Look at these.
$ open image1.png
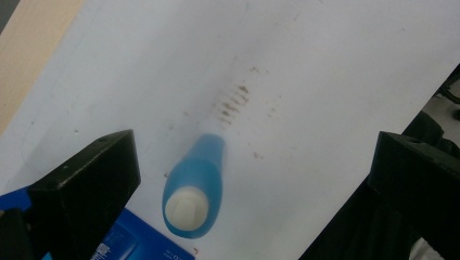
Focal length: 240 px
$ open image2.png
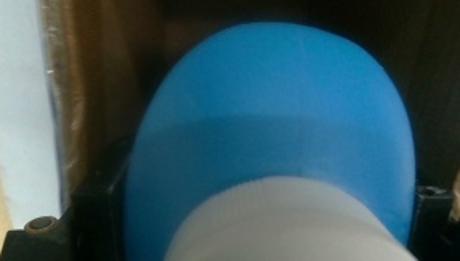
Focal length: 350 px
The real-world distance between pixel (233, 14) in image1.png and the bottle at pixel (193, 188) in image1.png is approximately 26.7 centimeters.
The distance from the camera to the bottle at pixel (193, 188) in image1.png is 18.8 centimeters.
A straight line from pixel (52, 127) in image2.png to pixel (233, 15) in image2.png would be 15.1 centimeters long.
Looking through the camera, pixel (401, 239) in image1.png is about 44.8 centimeters away.
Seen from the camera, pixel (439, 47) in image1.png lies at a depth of 34.5 centimeters.
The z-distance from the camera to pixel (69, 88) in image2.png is 7.6 centimeters.
